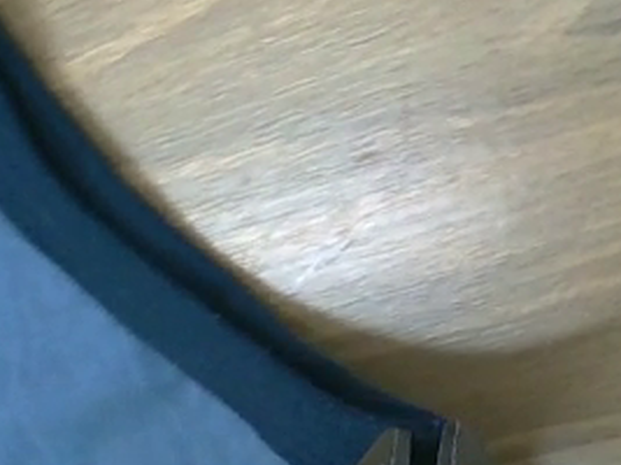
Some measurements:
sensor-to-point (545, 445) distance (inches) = 6.9
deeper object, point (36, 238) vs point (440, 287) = point (36, 238)
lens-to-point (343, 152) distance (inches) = 7.2
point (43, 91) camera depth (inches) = 8.1
